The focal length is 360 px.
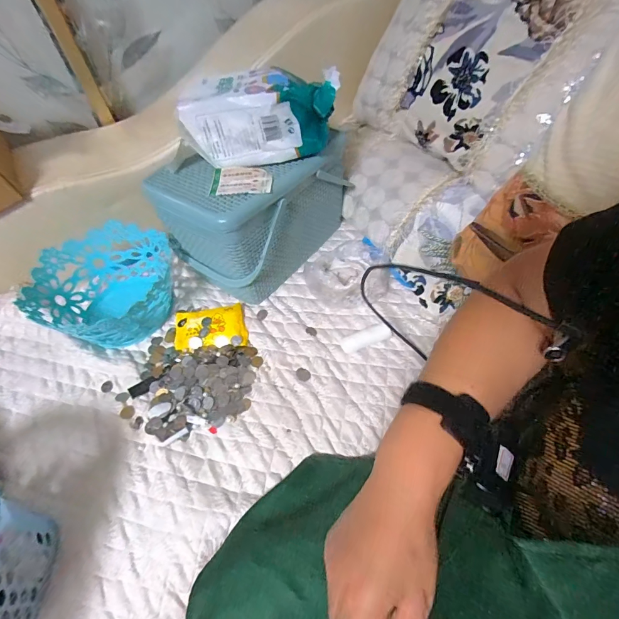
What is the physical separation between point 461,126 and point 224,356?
53.2 cm

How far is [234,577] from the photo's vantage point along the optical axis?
1.203 feet

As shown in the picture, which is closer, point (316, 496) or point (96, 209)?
point (316, 496)

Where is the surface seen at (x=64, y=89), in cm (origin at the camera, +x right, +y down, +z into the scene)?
(-51.5, -46.4, 76.3)

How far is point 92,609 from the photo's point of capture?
409 mm

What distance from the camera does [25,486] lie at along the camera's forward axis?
48.5cm

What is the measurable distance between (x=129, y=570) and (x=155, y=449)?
137 mm

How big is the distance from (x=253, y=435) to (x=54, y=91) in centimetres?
81.7

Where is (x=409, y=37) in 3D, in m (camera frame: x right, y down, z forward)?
(0.176, -0.480, 0.638)

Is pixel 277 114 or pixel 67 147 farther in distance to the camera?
pixel 67 147

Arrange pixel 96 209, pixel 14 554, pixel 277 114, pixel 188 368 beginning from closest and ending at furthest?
1. pixel 14 554
2. pixel 277 114
3. pixel 188 368
4. pixel 96 209

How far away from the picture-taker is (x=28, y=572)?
390 millimetres

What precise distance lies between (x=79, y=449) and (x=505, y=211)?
26.74 inches

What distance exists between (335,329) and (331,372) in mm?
83

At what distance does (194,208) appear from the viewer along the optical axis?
0.513 m

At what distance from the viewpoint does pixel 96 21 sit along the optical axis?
73.7 cm

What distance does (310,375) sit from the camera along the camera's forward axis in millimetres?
560

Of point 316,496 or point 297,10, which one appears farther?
point 297,10

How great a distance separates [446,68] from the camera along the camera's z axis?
591 millimetres

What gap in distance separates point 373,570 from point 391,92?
74.5cm

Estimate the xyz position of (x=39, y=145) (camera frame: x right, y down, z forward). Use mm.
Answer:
(-553, -335, 741)

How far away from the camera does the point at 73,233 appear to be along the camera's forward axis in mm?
708

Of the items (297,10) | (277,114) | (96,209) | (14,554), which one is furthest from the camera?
(297,10)
